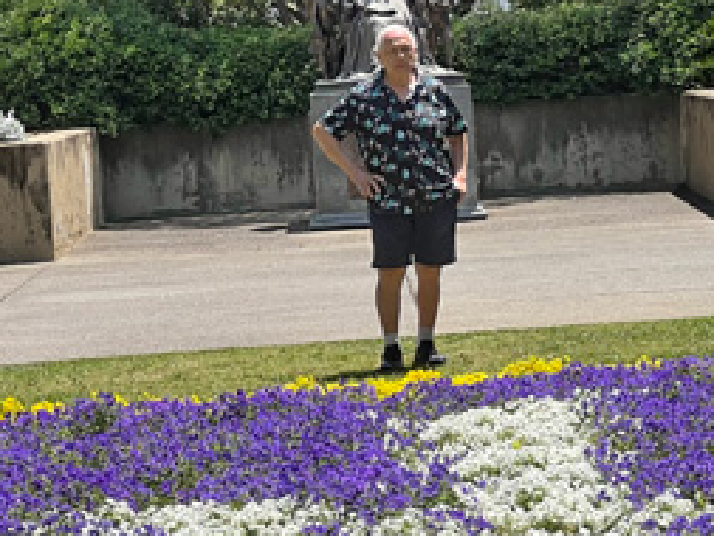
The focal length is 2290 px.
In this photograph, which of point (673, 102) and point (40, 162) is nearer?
point (40, 162)

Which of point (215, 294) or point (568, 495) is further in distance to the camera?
point (215, 294)

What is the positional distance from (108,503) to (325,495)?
0.68 metres

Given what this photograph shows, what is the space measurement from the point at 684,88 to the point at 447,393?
13.8 metres

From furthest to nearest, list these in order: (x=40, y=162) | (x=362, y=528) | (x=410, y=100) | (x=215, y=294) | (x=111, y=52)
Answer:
(x=111, y=52) → (x=40, y=162) → (x=215, y=294) → (x=410, y=100) → (x=362, y=528)

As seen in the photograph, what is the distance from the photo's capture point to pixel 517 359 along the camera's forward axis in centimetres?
998

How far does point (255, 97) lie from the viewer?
74.6 ft

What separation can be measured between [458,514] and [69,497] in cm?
128

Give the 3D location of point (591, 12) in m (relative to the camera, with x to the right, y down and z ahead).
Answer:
(2.31, -2.51, 22.59)

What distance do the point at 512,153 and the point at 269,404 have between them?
1462 centimetres

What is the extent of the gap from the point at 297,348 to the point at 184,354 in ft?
1.79

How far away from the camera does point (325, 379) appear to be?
9.47 m

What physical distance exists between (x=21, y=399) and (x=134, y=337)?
6.72 ft

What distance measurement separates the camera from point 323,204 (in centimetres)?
1880

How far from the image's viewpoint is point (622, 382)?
8.48m

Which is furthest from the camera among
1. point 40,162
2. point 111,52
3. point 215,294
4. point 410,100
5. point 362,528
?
point 111,52

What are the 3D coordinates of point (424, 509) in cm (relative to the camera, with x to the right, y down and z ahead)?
(20, 72, 678)

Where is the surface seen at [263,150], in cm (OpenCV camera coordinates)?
(-92, -116, 2291)

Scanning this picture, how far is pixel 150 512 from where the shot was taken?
693 centimetres

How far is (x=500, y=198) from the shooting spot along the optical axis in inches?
868

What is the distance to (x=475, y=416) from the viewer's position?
7.96 meters

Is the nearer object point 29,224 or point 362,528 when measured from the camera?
point 362,528

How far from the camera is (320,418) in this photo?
8.01 meters
